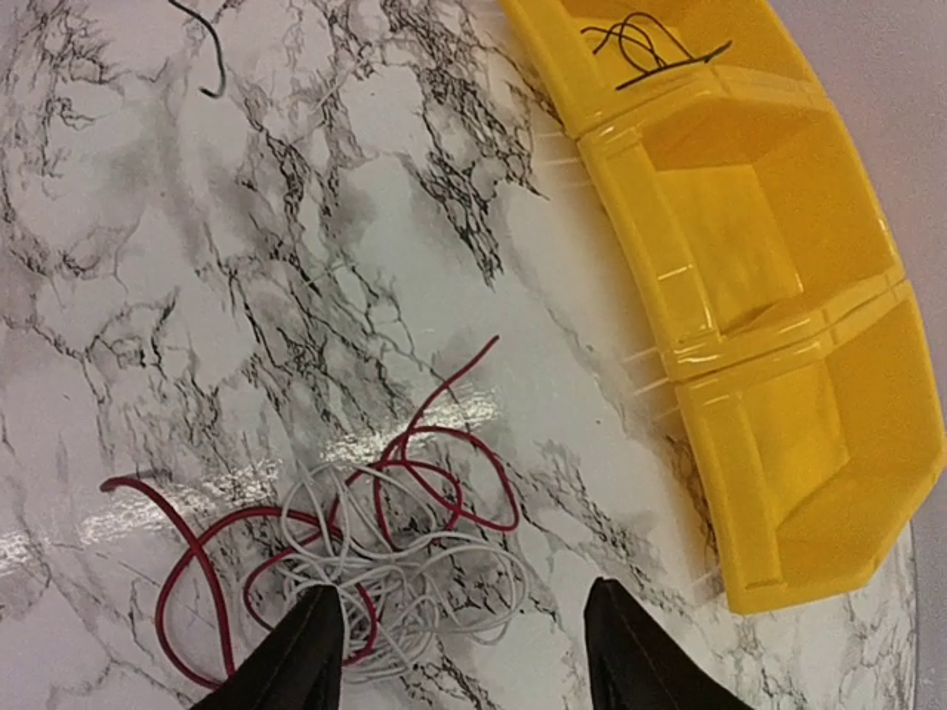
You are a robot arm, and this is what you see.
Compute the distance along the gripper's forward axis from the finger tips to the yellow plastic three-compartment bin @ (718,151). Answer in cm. 22.0 centimetres ahead.
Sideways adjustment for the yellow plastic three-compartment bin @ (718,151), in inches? It's 5.9 inches to the right.
